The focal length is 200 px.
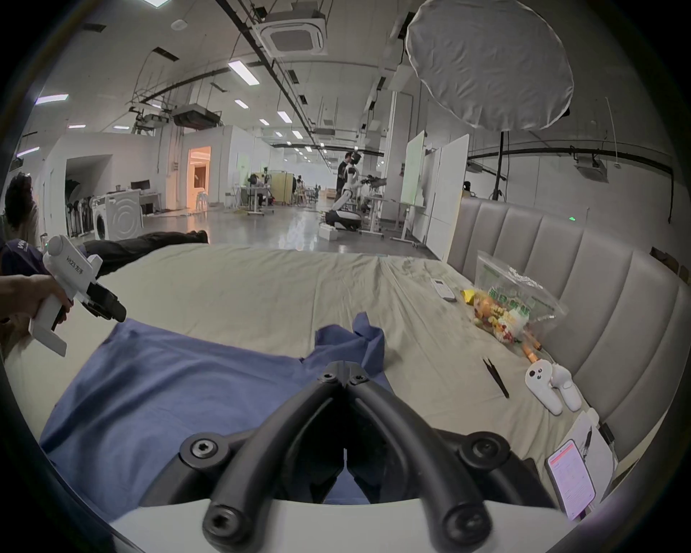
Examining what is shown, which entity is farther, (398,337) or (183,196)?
(183,196)

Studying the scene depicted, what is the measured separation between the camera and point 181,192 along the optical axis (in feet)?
17.07

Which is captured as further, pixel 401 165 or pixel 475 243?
pixel 401 165

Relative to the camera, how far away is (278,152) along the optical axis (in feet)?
20.20

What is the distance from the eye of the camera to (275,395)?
25.6cm

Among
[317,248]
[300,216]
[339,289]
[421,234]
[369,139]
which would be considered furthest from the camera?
[369,139]

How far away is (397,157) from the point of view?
4.90m

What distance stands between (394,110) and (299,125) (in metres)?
3.52

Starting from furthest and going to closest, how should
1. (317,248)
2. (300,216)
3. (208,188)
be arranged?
(208,188) → (300,216) → (317,248)

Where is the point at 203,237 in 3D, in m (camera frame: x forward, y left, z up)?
(1.175, 0.982, 0.272)

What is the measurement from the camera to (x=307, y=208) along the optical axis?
6.15 m

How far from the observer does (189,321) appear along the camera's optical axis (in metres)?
0.36

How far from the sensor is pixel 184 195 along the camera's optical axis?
5.26 meters

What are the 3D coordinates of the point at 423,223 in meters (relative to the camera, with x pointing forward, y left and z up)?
(3.517, -1.426, 0.992)

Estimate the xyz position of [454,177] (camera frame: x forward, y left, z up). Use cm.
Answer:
(228.5, -145.1, 133.4)

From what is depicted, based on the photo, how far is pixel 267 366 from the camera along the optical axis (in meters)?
0.30

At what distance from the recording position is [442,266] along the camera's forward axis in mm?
905

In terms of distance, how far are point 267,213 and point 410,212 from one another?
372.9 cm

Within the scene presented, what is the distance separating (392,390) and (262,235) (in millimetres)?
3340

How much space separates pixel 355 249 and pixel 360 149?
17.533 feet

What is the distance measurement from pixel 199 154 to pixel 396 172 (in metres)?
6.60

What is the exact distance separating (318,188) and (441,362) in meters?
6.90

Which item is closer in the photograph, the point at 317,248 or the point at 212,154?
the point at 317,248
